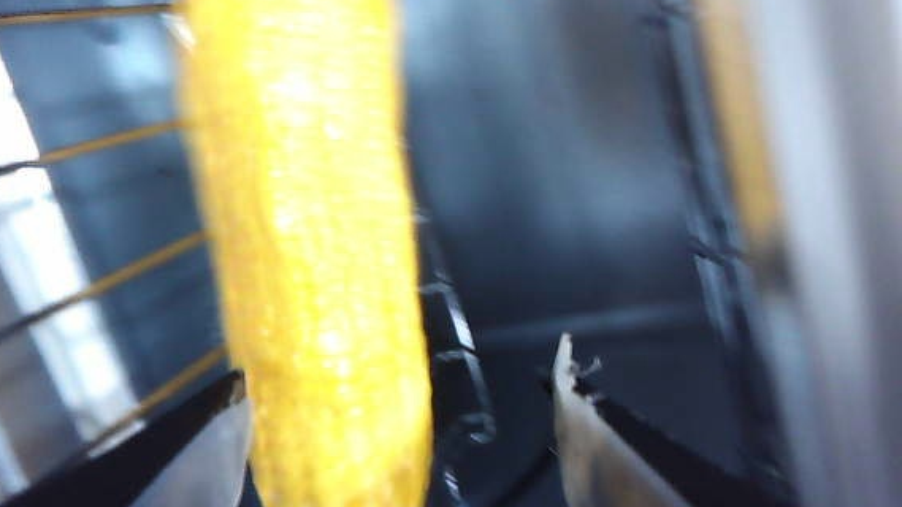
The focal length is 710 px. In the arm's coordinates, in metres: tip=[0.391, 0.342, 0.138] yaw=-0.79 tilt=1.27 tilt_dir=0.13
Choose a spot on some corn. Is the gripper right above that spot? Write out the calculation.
Corn: pixel (308, 238)
Where the gripper would land: (406, 389)
Error right in the image ≈ -0.029 m
Error up in the image ≈ 0.019 m
Image right, in the arm's axes = (cos(yaw), sin(yaw)) = (cos(-0.79), sin(-0.79)) = (0.704, -0.710)
Image up, in the arm's axes = (-sin(yaw), cos(yaw)) = (0.710, 0.704)
Move = error right × image right + error up × image up = -0.029 × (0.704, -0.710) + 0.019 × (0.710, 0.704) = (-0.007, 0.034) m
Goal = tip + move = (0.391, 0.342) + (-0.007, 0.034) = (0.384, 0.376) m
Distance to move = √((-0.007)² + 0.034²) = 0.035 m
Lined up (within 0.02 m)? 0.035 ≥ 0.02, so no
